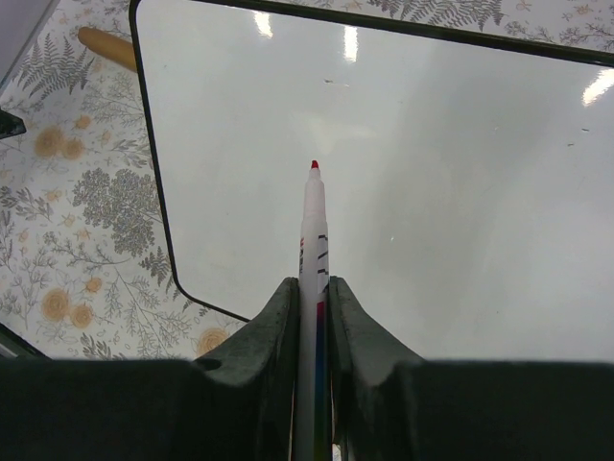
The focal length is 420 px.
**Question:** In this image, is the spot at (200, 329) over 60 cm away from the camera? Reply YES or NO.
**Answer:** NO

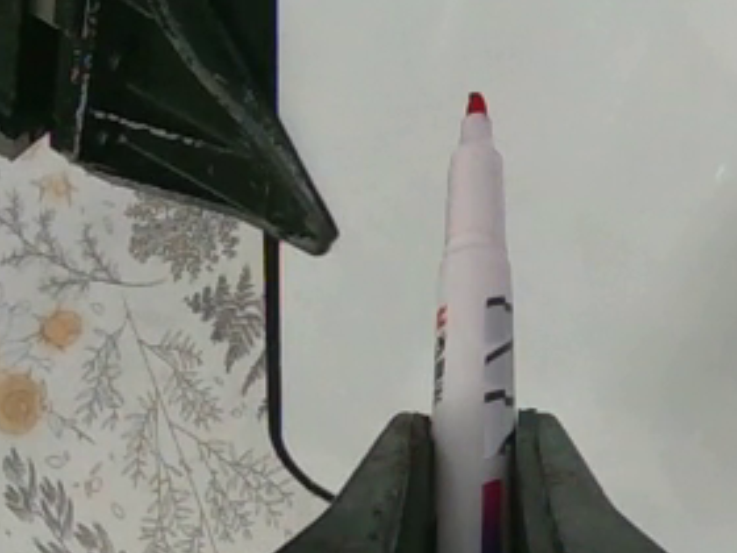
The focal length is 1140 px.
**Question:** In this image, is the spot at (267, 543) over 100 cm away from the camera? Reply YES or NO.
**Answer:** NO

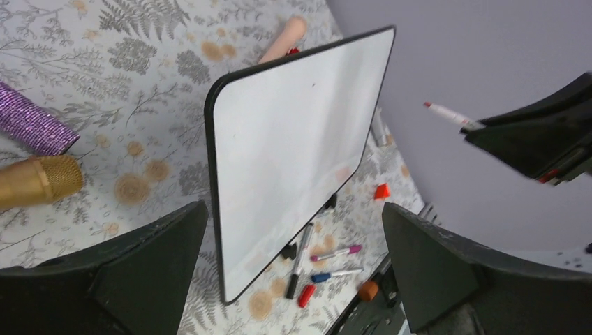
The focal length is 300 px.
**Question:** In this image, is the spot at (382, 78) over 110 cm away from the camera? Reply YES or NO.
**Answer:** NO

